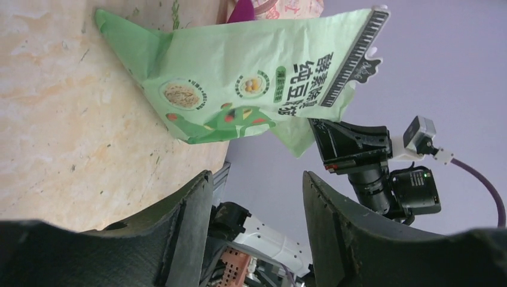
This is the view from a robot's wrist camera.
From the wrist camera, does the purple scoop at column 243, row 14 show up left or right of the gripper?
Compared with the jaws, the purple scoop at column 243, row 14 is off to the left.
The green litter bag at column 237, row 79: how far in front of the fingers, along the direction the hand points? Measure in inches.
In the gripper's forward direction, the gap from the tips to the green litter bag at column 237, row 79 measures 5.5 in.
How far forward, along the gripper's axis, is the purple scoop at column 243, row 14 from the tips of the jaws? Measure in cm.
In the pointing direction, the distance still to close between the jaws and the purple scoop at column 243, row 14 is 41.7 cm.
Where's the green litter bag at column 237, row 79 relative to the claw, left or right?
To center on the green litter bag at column 237, row 79, the arm must translate left.
